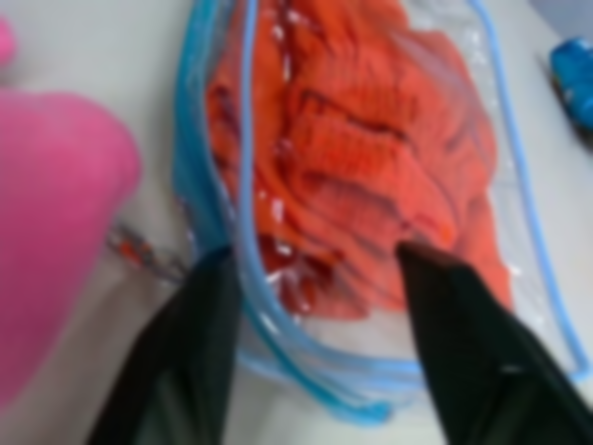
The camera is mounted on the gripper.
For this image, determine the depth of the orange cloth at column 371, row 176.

128 millimeters

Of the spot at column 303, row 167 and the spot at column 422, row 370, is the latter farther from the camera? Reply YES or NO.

NO

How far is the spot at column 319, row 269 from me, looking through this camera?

127 millimeters

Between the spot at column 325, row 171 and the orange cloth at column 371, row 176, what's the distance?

17 millimeters

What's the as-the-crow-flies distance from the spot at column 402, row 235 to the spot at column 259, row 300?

68 millimeters

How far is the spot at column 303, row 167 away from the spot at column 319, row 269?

35 millimeters

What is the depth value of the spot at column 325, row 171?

123 millimeters

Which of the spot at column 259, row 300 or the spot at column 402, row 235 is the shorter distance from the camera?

the spot at column 259, row 300

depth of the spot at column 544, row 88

506 millimeters

